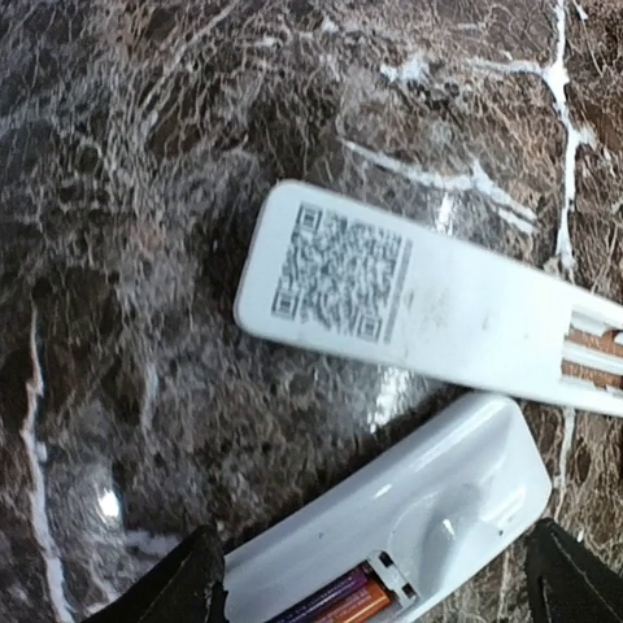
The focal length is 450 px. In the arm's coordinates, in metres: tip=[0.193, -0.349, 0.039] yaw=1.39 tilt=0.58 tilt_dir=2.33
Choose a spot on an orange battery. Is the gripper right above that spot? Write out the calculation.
Orange battery: at (367, 600)
Where the gripper would land: (365, 536)
Gap right in the image ≈ 0.000 m
Gap up in the image ≈ -0.019 m
Image right, in the arm's axes = (cos(yaw), sin(yaw)) = (cos(1.39), sin(1.39)) = (0.180, 0.984)
Image up, in the arm's axes = (-sin(yaw), cos(yaw)) = (-0.984, 0.180)
Move = gap right × image right + gap up × image up = 0.000 × (0.180, 0.984) + (-0.019) × (-0.984, 0.180) = (0.019, -0.003) m
New position = tip + move = (0.193, -0.349) + (0.019, -0.003) = (0.212, -0.352) m
Length of the move = √(0.019² + (-0.003)²) = 0.019 m
Lined up (within 0.02 m)? 0.019 < 0.02, so yes
